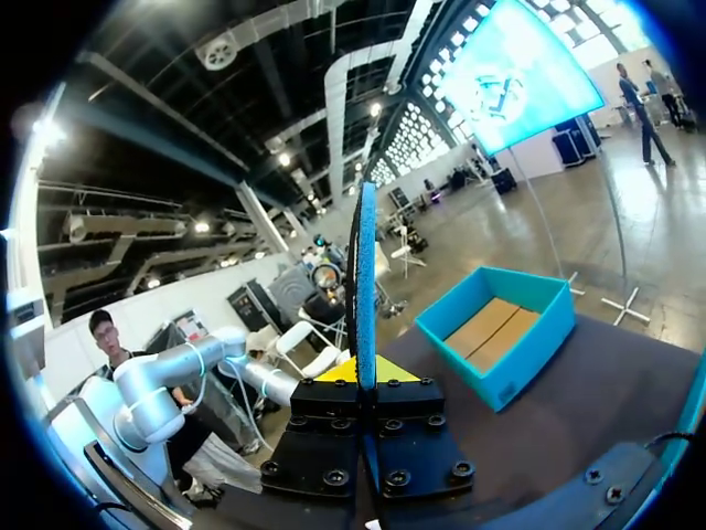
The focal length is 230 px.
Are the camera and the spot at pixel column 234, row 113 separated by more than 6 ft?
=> Yes.
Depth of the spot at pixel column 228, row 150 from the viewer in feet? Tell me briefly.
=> Its depth is about 12.3 ft.
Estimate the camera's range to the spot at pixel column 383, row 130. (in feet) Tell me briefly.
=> That's 21.8 ft.
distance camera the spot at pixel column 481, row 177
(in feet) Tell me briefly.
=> It's roughly 20.4 ft from the lens.
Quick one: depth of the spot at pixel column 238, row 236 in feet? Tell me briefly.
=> Close to 20.5 ft.
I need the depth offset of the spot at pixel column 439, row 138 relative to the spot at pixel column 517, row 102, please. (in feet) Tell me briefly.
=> By about 17.3 ft.
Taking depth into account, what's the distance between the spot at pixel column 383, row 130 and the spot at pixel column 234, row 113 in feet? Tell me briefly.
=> About 16.5 ft, straight-line.
